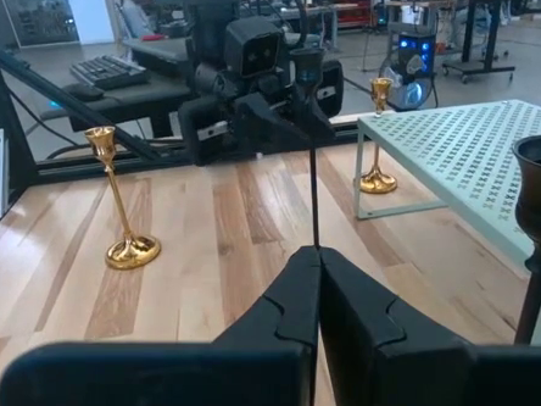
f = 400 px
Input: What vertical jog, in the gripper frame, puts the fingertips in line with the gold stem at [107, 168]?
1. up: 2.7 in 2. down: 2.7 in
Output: 2. down: 2.7 in
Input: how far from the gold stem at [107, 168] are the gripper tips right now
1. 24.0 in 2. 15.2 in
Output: 2. 15.2 in
